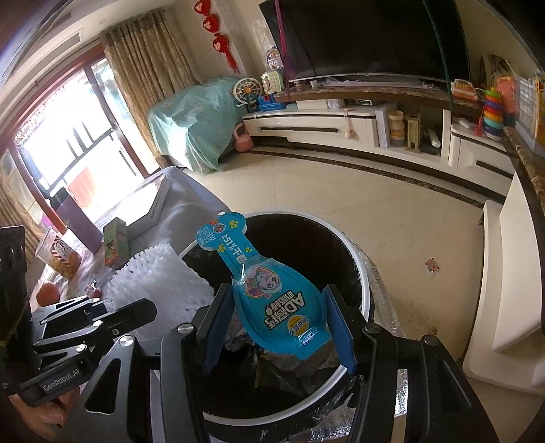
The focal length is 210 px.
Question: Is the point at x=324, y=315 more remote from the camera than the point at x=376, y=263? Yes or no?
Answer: no

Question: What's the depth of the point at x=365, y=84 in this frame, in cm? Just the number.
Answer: 80.9

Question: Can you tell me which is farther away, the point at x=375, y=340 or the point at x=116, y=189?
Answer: point at x=116, y=189

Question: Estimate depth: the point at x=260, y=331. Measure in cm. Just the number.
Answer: 9.5

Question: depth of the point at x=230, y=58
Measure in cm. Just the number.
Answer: 134.0

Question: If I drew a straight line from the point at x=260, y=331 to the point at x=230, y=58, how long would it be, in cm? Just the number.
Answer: 206.8

